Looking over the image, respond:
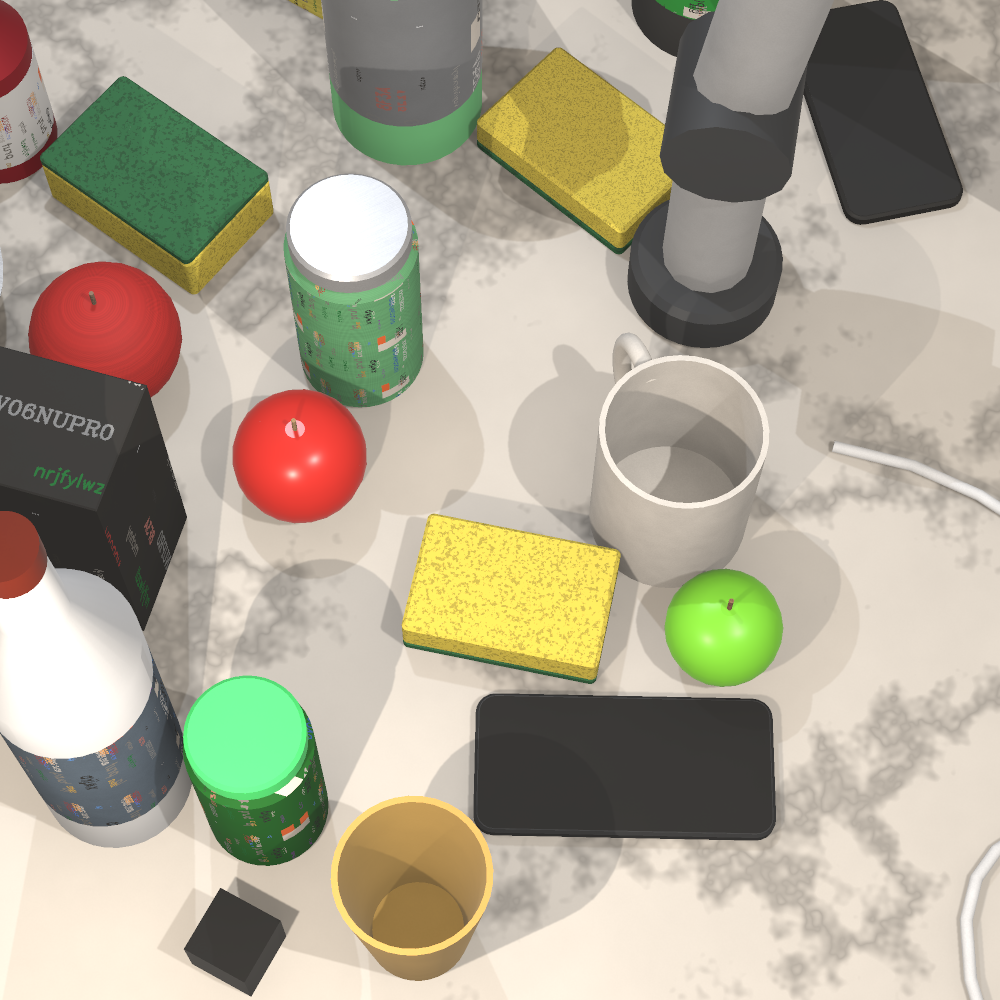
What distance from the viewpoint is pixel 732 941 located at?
42.47 inches

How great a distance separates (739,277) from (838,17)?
212 millimetres

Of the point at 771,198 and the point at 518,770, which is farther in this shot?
the point at 771,198

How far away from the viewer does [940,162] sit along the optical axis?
1.256 m

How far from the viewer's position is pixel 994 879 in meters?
1.093

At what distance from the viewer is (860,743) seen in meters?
1.121

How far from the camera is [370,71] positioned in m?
1.183

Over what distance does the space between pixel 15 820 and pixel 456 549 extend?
0.863ft

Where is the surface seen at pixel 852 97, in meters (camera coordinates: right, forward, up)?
(0.207, 1.274, 0.236)

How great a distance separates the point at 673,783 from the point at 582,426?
0.210 m

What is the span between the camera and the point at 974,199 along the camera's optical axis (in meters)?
1.256

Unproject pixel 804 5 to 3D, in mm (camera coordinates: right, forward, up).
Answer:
(134, 953, 217)

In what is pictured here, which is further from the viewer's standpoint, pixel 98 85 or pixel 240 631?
pixel 98 85

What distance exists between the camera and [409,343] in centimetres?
115.5

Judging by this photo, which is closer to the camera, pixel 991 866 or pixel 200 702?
pixel 200 702

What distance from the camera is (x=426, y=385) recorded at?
3.949 feet

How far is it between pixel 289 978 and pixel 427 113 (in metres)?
0.480
